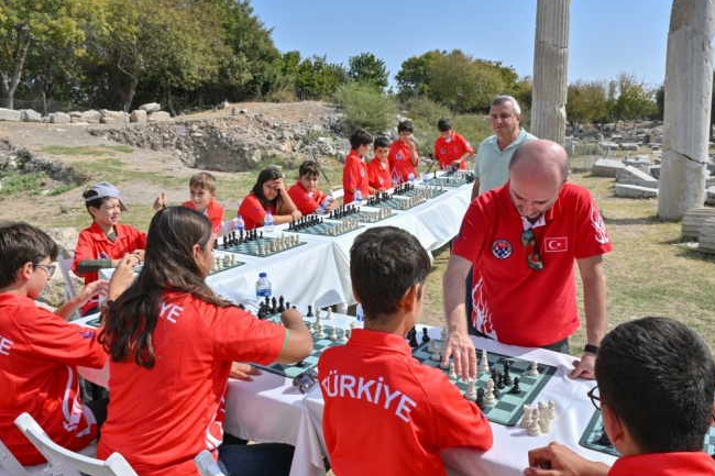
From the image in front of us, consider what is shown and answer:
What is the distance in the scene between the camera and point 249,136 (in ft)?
85.7

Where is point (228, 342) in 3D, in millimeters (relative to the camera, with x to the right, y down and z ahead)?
(-545, 441, 2416)

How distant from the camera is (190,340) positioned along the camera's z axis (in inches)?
92.3

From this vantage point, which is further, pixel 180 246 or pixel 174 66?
pixel 174 66

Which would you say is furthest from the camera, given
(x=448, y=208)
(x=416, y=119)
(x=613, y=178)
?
(x=416, y=119)

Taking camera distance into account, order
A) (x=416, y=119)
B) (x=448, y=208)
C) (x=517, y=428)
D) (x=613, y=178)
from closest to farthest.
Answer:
(x=517, y=428)
(x=448, y=208)
(x=613, y=178)
(x=416, y=119)

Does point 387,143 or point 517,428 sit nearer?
point 517,428

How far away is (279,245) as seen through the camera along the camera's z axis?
5537 millimetres

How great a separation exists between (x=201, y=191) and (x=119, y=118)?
25.2 meters

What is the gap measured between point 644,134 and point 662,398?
149 ft

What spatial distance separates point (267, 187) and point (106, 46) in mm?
29764

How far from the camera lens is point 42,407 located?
9.33ft

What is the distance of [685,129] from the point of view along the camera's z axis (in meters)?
11.1

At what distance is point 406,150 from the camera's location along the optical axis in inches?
438

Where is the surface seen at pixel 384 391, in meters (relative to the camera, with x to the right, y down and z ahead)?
(0.09, 0.51, 1.89)

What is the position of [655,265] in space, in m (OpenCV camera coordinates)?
(4.48, 0.41, 8.62)

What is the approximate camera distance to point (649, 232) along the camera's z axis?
35.2ft

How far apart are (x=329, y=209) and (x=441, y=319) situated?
6.30 ft

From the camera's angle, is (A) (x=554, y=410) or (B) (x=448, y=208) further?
(B) (x=448, y=208)

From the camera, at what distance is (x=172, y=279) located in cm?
245

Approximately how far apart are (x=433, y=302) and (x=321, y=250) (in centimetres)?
209

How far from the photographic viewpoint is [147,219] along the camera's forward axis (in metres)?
12.1

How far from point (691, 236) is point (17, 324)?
10.5 m
